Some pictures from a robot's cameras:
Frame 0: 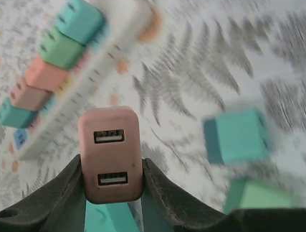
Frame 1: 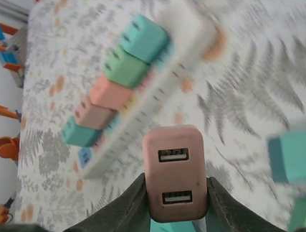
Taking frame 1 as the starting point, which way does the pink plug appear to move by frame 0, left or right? Left
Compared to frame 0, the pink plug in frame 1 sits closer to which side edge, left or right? Right
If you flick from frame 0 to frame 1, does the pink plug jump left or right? Right
